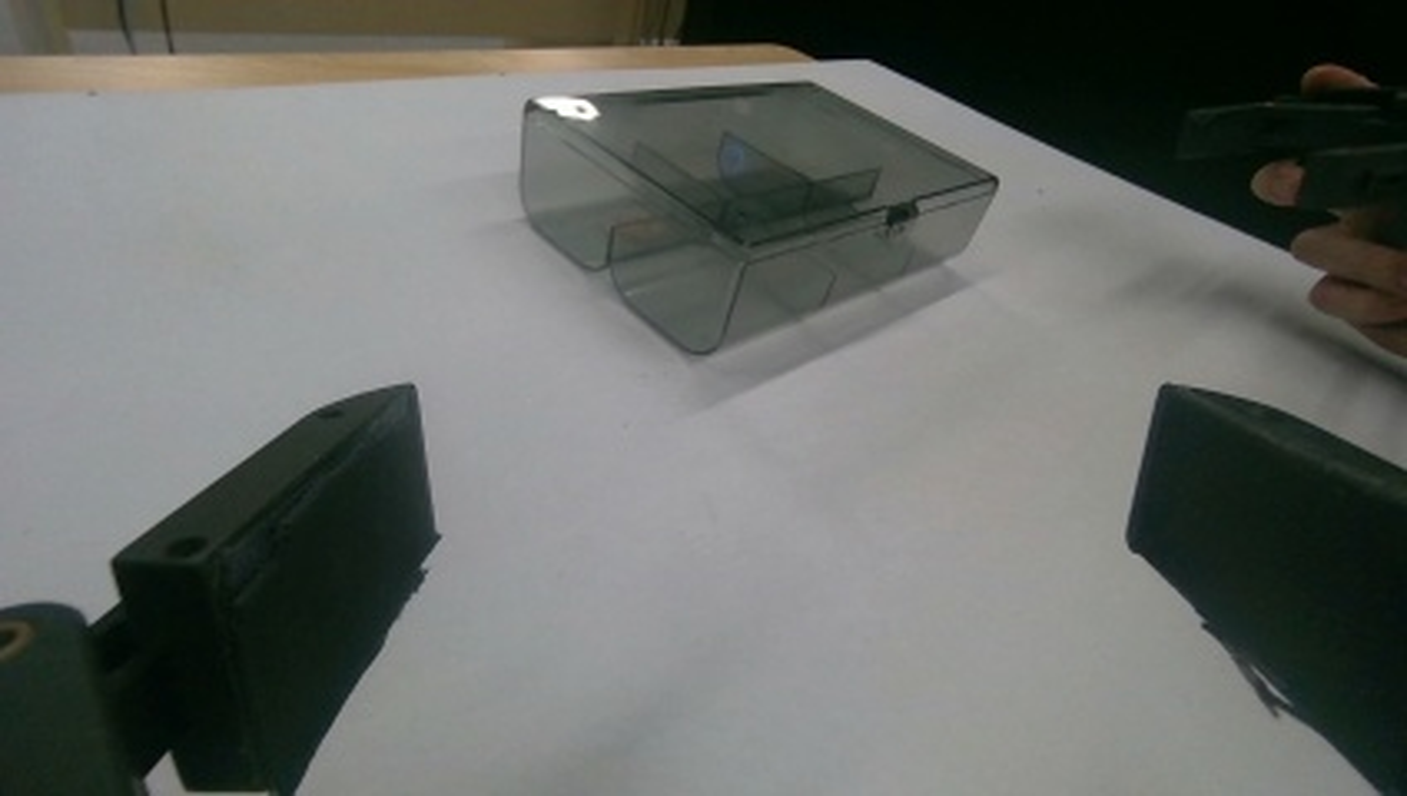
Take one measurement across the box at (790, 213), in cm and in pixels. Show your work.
True size ≈ 20.8 cm
Opposite edges: (537, 230), (991, 201)
Size in the image = sqrt((991 - 537)^2 + (230 - 201)^2) = 455 px
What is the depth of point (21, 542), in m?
0.153
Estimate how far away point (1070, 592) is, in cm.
21.4
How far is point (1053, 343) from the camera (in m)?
0.337
